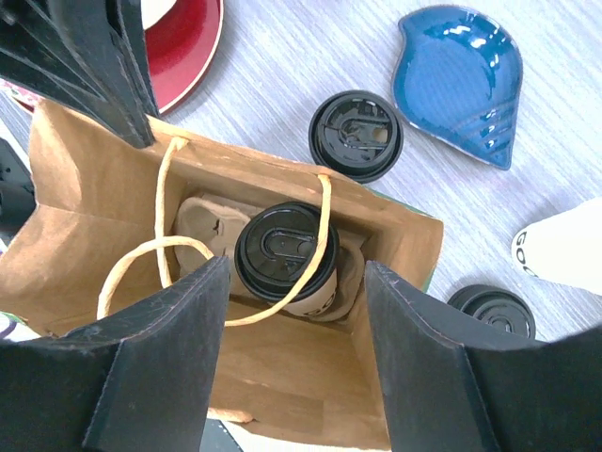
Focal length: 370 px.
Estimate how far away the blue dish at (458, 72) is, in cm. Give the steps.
Real span ≈ 14.6 cm
Edge pixels: (394, 77), (518, 92)
Span in the image = √((518 - 394)² + (92 - 77)²) = 125 px
Depth = focal length × real span / span in the image = 370 × 14.6 / 125 = 43.2 cm
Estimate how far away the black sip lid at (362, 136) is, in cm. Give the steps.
Real span ≈ 8.7 cm
Edge pixels: (314, 115), (400, 152)
Span in the image = √((400 - 314)² + (152 - 115)²) = 94 px
Depth = focal length × real span / span in the image = 370 × 8.7 / 94 = 34.2 cm
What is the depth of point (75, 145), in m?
0.200
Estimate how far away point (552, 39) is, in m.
0.464
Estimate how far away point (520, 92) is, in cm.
45.7
